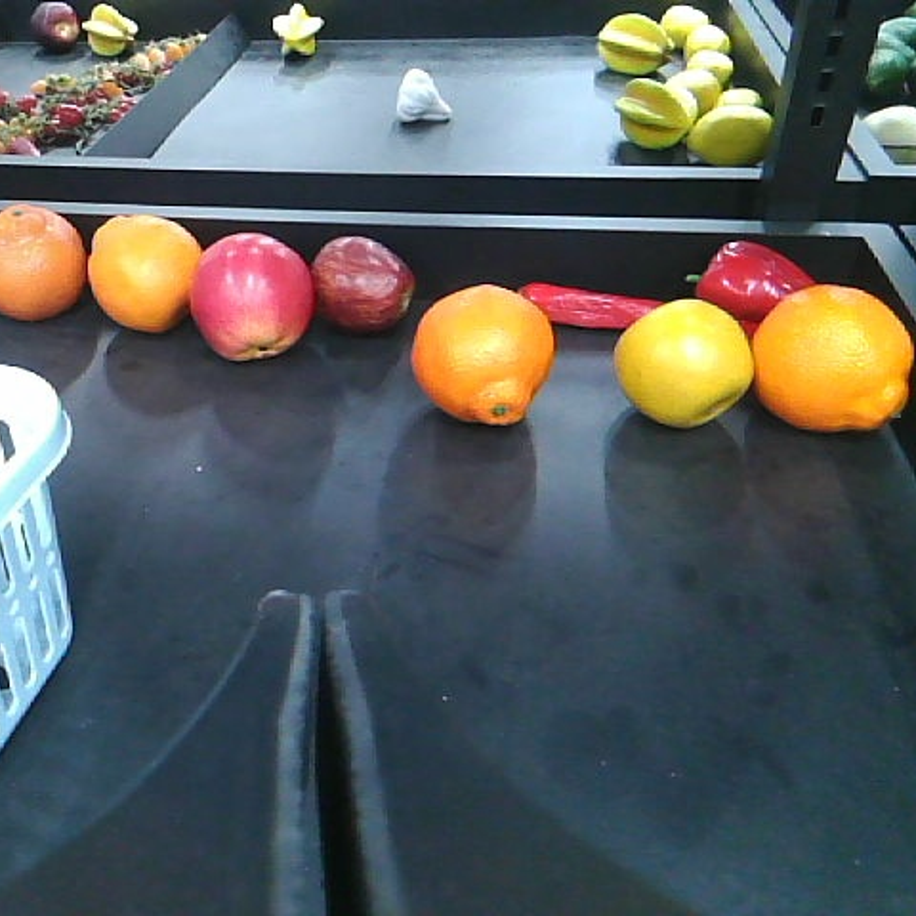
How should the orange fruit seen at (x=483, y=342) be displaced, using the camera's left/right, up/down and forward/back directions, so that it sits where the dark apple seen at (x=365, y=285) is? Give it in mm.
Left by 70 mm, up by 53 mm, forward by 111 mm.
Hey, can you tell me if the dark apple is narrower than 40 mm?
Nope.
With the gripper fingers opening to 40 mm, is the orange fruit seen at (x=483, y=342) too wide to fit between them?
Yep.
